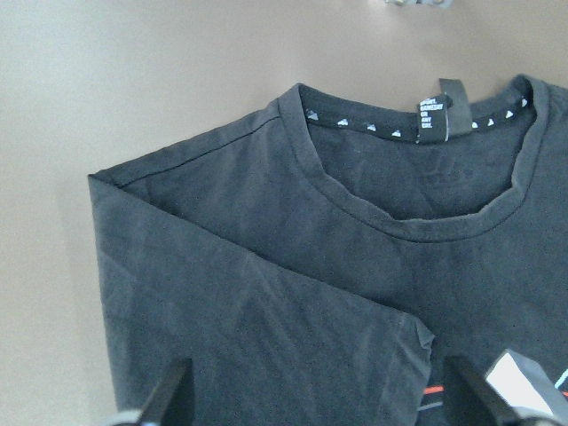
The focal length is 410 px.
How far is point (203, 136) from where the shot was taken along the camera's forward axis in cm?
26.5

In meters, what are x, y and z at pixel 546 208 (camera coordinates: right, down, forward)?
(0.183, -0.005, 0.288)

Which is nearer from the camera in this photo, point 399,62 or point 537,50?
point 399,62

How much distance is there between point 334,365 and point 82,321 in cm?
14.4

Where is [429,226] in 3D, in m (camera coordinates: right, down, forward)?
(0.094, 0.007, 0.268)

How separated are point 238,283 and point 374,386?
0.314 feet

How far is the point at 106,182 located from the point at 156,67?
0.095m

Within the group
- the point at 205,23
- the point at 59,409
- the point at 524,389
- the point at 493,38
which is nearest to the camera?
the point at 59,409

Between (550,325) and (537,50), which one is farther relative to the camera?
(537,50)

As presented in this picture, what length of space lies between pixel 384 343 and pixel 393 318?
0.016 metres

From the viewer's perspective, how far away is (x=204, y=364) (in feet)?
0.722

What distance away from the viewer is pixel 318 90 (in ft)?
0.965

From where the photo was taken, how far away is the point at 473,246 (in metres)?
0.271

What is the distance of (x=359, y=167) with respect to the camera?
0.276m

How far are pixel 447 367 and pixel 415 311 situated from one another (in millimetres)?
128

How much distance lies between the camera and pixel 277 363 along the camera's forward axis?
0.228 metres

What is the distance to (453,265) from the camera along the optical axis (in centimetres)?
26.6

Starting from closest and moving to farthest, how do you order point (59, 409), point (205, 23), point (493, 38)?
point (59, 409), point (205, 23), point (493, 38)

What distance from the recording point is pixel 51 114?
27.5 cm

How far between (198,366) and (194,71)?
0.632 feet

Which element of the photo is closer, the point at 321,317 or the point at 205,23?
the point at 321,317

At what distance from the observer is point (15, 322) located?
22.8cm

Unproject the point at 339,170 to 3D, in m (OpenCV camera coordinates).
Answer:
(0.037, -0.030, 0.274)
